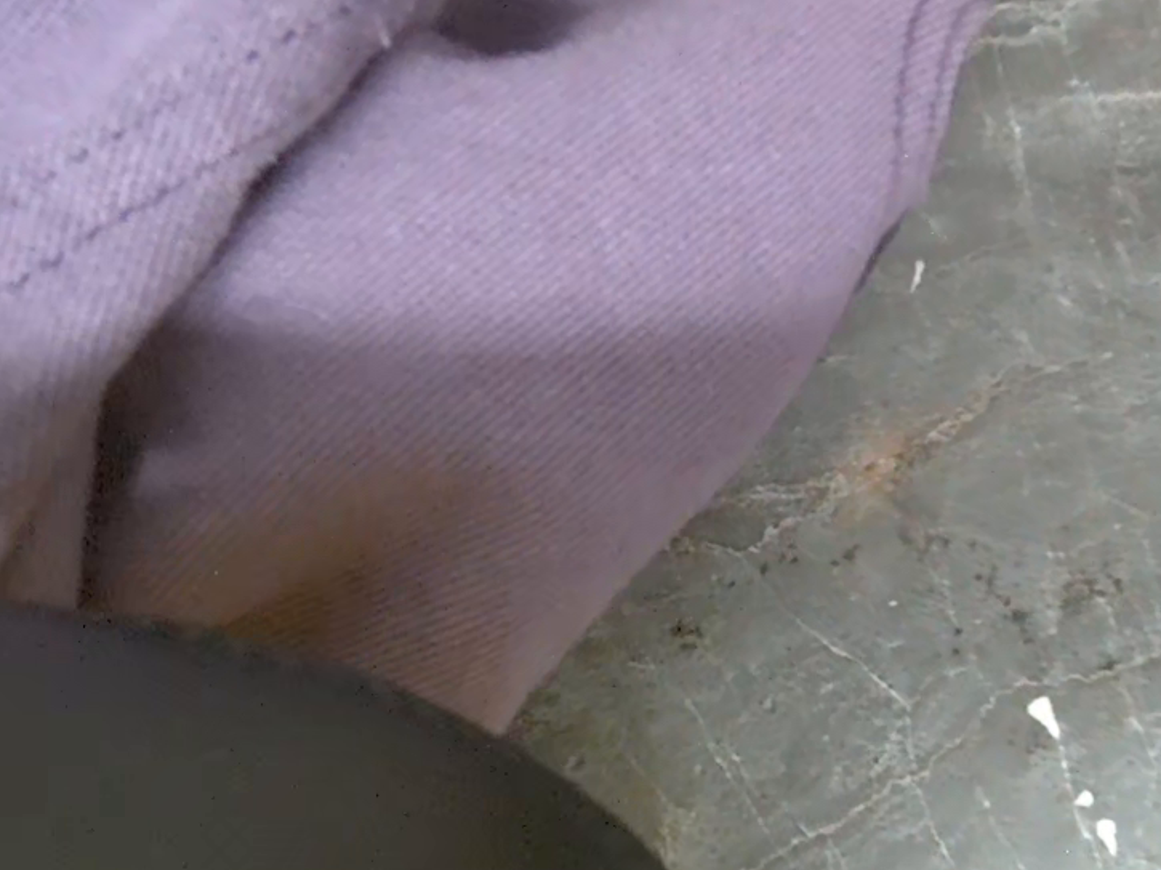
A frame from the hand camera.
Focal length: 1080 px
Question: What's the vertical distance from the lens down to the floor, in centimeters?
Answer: 20.7

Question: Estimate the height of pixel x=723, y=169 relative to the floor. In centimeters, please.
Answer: 7.4

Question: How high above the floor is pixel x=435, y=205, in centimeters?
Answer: 7.8

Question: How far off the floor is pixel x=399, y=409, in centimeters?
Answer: 7.2

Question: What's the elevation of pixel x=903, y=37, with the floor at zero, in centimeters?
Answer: 6.2

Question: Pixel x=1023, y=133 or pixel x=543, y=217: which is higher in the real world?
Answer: pixel x=543, y=217

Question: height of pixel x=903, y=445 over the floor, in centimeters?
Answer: 0.0

